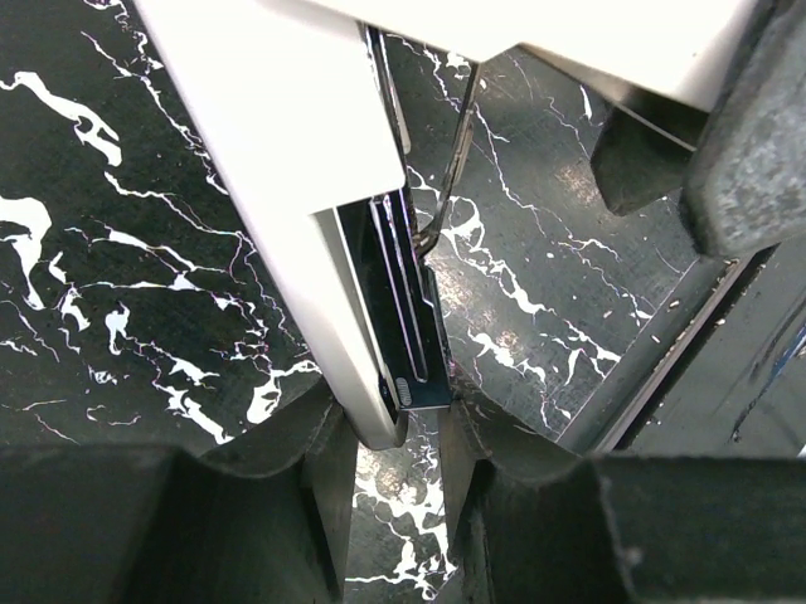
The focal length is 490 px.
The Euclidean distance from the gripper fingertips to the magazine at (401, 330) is 4.7 cm.
